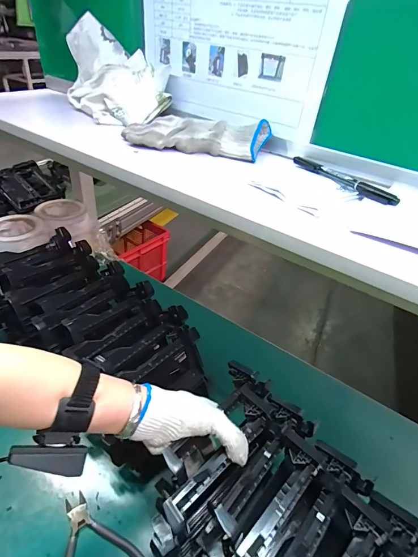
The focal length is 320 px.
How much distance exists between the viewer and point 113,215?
111.5 centimetres

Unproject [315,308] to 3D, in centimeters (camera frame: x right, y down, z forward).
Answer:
(66.5, 18.6, 200.2)

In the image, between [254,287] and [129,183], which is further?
[254,287]

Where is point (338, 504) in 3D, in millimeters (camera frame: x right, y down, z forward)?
(138, 240, 340)

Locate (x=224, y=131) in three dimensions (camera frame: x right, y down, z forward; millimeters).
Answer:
(21, -197, 428)

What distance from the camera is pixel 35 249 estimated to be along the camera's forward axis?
662 millimetres

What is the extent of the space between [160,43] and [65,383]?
1.639ft

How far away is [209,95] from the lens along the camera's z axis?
47.5 cm

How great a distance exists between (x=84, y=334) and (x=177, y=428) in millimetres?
236

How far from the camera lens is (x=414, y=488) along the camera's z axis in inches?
19.46

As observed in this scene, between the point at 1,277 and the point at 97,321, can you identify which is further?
the point at 1,277

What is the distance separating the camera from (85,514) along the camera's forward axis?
0.428 m

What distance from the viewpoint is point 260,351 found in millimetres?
678

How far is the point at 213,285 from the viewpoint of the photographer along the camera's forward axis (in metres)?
2.145

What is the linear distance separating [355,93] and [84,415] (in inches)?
18.83

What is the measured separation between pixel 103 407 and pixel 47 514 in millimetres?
240

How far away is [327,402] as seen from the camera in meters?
0.610

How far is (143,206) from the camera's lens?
1174mm

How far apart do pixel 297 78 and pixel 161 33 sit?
0.770 feet

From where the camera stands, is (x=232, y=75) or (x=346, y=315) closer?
(x=232, y=75)

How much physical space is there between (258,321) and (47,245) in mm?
1564

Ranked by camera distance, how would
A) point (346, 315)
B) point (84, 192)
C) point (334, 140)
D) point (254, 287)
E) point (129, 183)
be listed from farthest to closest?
point (254, 287), point (346, 315), point (84, 192), point (334, 140), point (129, 183)

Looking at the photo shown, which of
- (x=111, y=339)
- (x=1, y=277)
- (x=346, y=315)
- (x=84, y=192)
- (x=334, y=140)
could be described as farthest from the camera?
(x=346, y=315)
